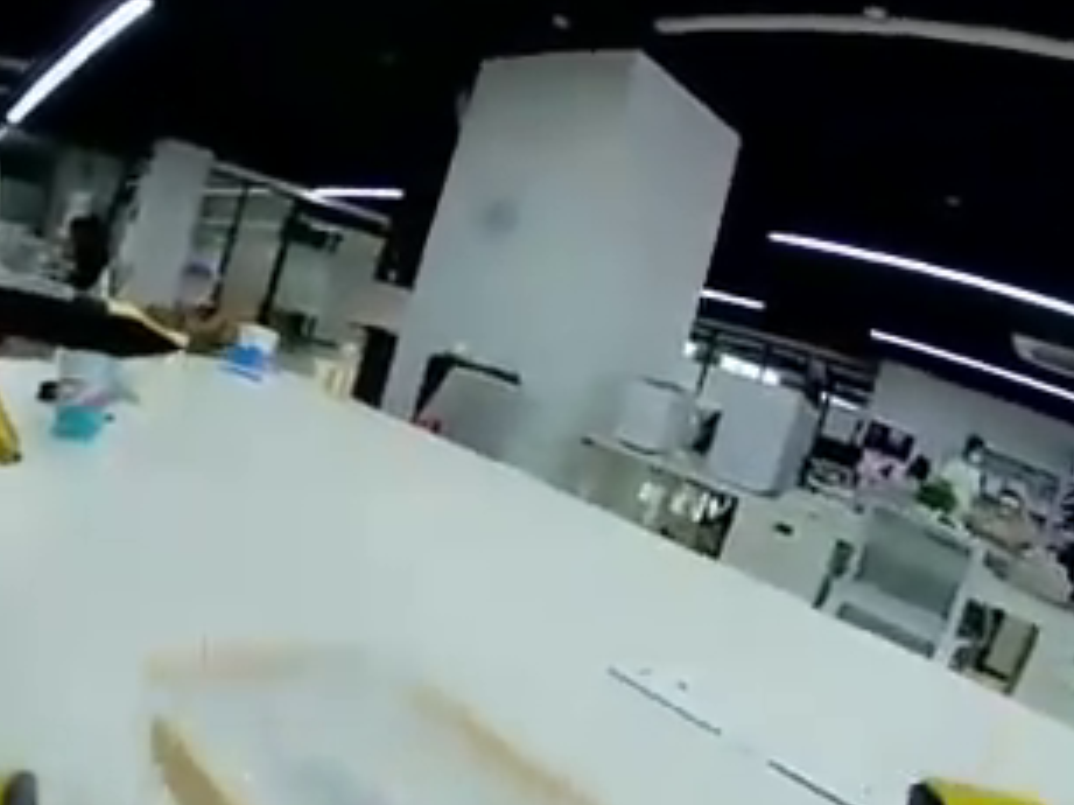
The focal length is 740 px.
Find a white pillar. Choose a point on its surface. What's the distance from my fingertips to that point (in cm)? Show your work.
Where the fingertips would meet: at (522, 773), depth ~ 12.8 cm
White pillar: at (575, 232), depth ~ 323.0 cm
Ahead = object depth - fingertip depth = 323.0 - 12.8 = 310.2 cm
Right of the fingertips ~ 51.0 cm
Down from the fingertips ~ -115.6 cm
Distance = sqrt(ahead**2 + right**2 + down**2) = sqrt(310.2**2 + 51.0**2 + (-115.6)**2) = 334.9 cm
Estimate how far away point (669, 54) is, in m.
3.193
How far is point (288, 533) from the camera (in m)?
0.755
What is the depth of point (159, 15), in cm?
399.3
